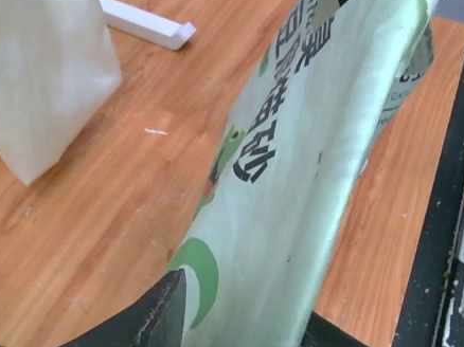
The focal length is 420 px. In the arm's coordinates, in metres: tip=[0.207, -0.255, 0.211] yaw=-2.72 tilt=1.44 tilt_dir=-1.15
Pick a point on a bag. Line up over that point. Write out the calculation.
Bag: at (1, 62)
Spot straight below the gripper: (225, 284)
Error right in the image: about -0.166 m
Error up in the image: about 0.190 m
Image right, in the arm's axes = (cos(yaw), sin(yaw)) = (cos(-2.72), sin(-2.72)) = (-0.912, -0.409)
Image up, in the arm's axes = (-sin(yaw), cos(yaw)) = (0.409, -0.912)
Move = error right * image right + error up * image up = -0.166 * (-0.912, -0.409) + 0.190 * (0.409, -0.912) = (0.229, -0.105) m
Goal = tip + move = (0.207, -0.255) + (0.229, -0.105) = (0.436, -0.360) m
Distance to move = sqrt(0.229^2 + (-0.105)^2) = 0.252 m
Lined up already (within 0.02 m)? 0.252 >= 0.02, so no
